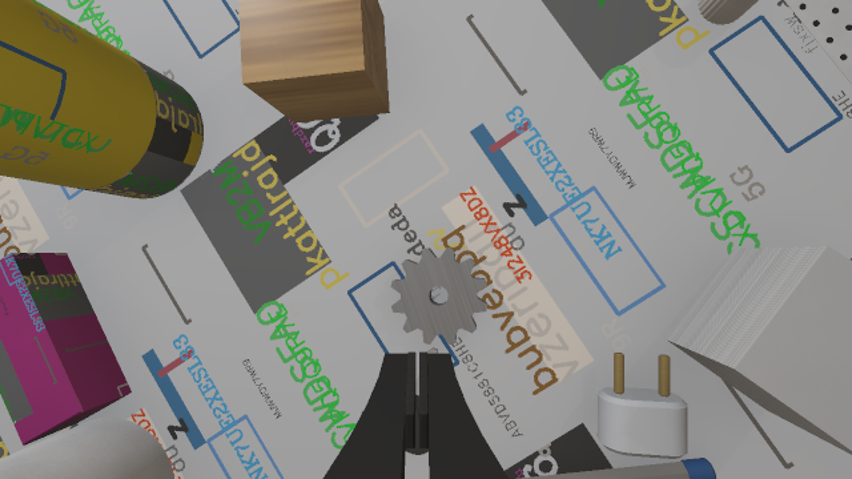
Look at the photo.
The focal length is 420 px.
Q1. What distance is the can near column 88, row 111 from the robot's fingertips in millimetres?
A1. 152

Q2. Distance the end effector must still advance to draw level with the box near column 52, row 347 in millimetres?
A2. 64

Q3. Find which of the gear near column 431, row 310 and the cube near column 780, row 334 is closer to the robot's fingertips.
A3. gear

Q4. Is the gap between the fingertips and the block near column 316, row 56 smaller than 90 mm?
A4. No.

